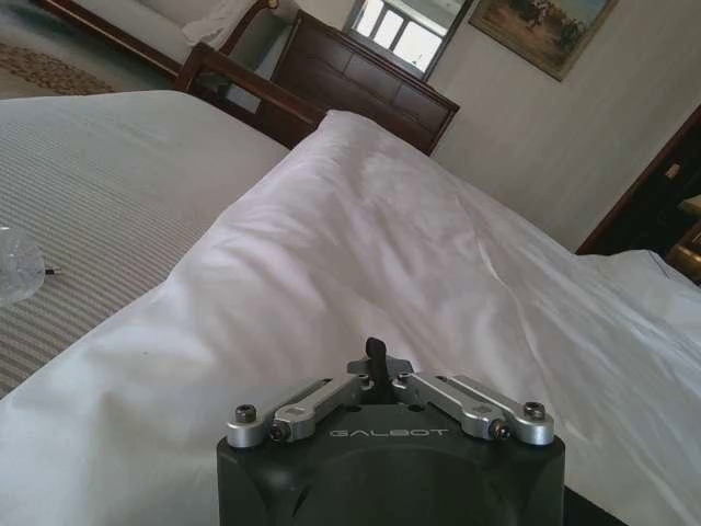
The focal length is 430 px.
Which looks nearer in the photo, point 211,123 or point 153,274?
point 153,274

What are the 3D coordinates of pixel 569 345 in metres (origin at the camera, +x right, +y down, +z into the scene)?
(0.258, 0.092, 0.512)

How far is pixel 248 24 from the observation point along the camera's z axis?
239.3cm

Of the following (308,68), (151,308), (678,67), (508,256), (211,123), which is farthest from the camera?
(678,67)

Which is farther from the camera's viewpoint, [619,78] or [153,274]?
[619,78]

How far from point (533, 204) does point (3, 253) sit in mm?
3593

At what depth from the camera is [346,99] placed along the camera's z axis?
2774 mm

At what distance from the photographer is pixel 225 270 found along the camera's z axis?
11.71 inches

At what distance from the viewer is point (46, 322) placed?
37.2 cm

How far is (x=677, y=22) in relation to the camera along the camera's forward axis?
2.914m

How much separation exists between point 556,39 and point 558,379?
3.330 m

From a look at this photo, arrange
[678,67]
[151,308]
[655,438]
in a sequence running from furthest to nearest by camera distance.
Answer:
[678,67] > [655,438] > [151,308]

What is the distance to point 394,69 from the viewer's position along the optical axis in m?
2.697

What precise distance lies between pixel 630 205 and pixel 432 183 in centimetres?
302.1

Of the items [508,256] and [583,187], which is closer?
[508,256]

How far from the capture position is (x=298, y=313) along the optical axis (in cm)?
26.5

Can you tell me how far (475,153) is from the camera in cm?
332.2

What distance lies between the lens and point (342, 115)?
4.512ft

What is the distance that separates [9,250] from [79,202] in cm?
23.1

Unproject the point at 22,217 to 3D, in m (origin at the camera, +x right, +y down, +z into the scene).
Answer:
(-0.364, -0.056, 0.472)

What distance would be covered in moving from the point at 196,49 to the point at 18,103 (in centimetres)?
77.5

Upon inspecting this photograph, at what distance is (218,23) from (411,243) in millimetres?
2588

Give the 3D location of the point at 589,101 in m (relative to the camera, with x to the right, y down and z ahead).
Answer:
(1.733, -1.223, 3.132)
